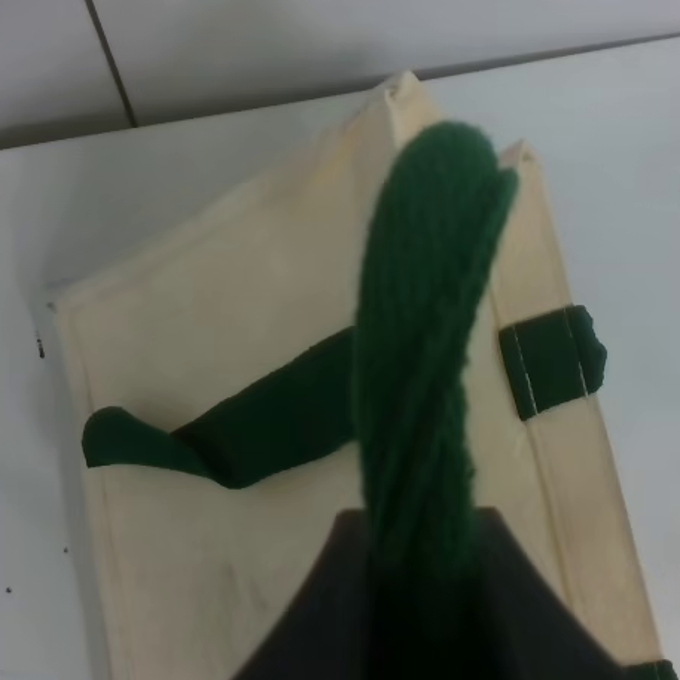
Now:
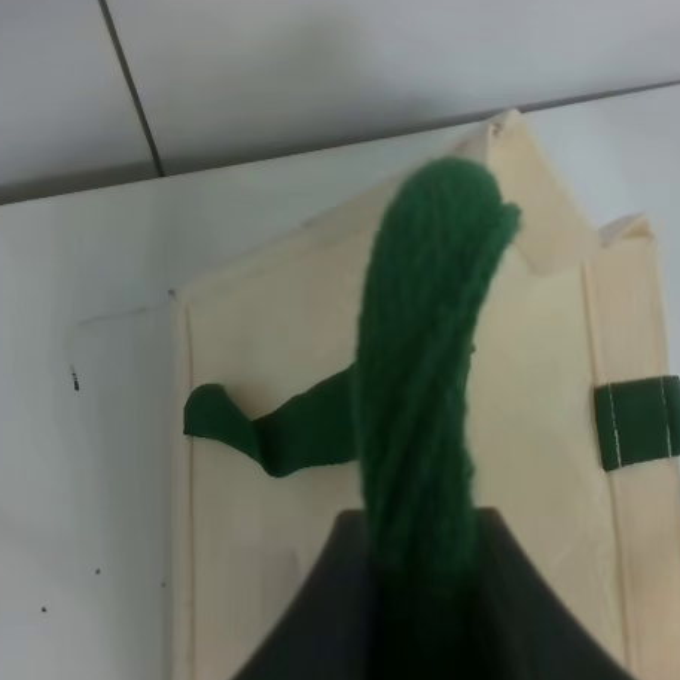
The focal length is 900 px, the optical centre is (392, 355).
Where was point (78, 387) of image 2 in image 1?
[38, 352]
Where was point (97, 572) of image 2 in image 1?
[59, 548]
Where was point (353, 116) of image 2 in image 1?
[336, 64]
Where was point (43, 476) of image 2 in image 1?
[1, 447]
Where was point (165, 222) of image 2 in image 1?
[133, 175]
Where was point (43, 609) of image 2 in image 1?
[2, 586]
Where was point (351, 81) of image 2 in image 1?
[334, 25]
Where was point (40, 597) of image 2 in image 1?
out of view
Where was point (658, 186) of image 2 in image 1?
[659, 145]
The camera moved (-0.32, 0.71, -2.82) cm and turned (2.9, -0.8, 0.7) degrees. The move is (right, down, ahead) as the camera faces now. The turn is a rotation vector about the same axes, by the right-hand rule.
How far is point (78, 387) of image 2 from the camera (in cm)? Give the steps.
In image 1: (38, 352)
Lens distortion: small
With the camera's turn undone = (38, 352) rotated by (-2.9, 0.8, -0.7) degrees = (52, 402)
Disparity in x = 52 − 78 = -26 px
Pixels from centre = 52 − 392 = -340 px
Depth = (focal length × move right − pixels from centre × move ahead) / disparity = (900 × (-0.32) − (-340) × (-2.82)) / (-26) = (-288 − 958.8) / (-26) = -1246.8 / (-26) = 48.0 cm
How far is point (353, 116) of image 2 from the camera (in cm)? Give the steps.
In image 1: (336, 64)
Lens distortion: small
With the camera's turn undone = (336, 64) rotated by (-2.9, 0.8, -0.7) degrees = (346, 114)
Disparity in x = 346 − 353 = -7 px, too small to triangulate
Depth ≈ 57.6 cm
